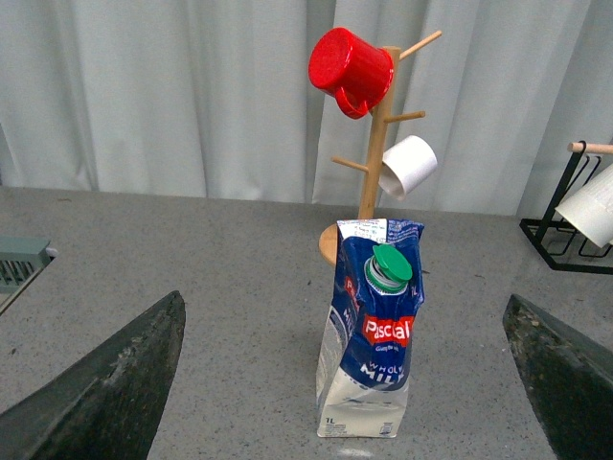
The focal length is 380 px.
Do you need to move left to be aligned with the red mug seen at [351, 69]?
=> No.
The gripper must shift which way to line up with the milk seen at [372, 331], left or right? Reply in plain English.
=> The milk seen at [372, 331] lies to the gripper's right.
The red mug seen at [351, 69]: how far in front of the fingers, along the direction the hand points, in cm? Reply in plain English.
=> The forward offset of the red mug seen at [351, 69] from the gripper's fingertips along the gripper's pointing direction is 34.7 cm.
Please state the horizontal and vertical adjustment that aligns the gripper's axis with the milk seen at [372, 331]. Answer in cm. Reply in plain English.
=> The in-plane displacement from the gripper axis to the milk seen at [372, 331] amounts to 3.4 cm to the right and 11.5 cm down.
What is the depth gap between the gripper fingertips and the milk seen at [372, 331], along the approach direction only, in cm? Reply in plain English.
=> Counting only the direction the gripper points, the milk seen at [372, 331] is ahead of the jaw tips by 10.9 cm.
